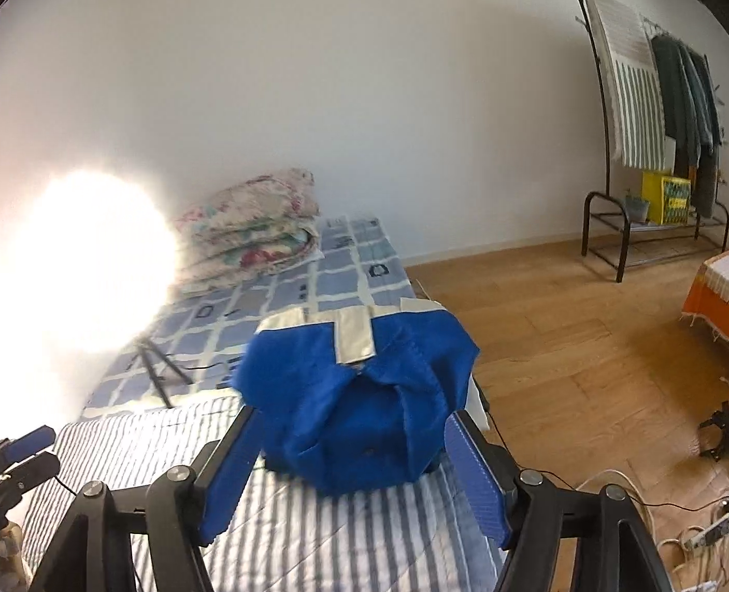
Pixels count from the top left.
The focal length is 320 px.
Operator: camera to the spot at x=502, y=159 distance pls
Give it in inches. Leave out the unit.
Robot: 57.4
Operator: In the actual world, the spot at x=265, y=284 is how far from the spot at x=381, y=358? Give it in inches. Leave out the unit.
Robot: 27.1
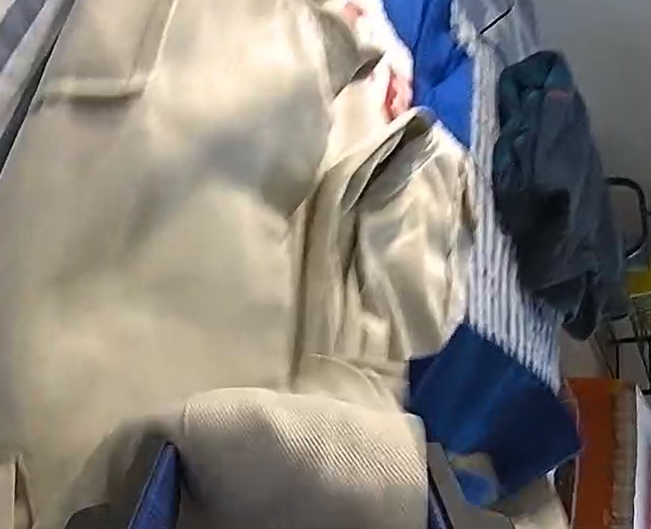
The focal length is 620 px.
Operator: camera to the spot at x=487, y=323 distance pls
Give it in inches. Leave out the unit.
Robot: 20.1
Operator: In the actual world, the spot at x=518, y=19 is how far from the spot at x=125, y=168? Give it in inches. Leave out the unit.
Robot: 37.3
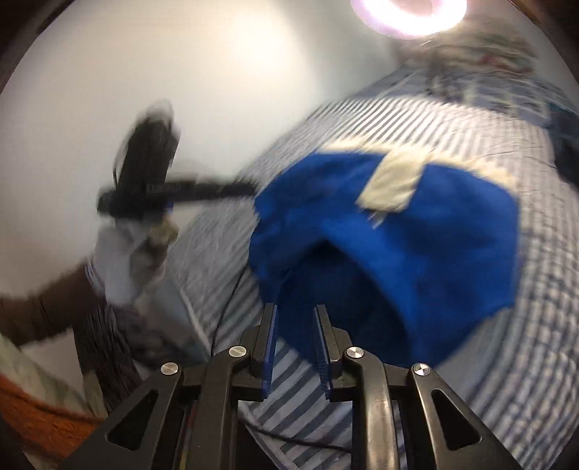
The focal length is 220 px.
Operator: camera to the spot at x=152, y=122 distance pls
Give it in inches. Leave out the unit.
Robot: 6.8
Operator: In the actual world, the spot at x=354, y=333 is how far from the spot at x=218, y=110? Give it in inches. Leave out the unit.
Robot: 24.7
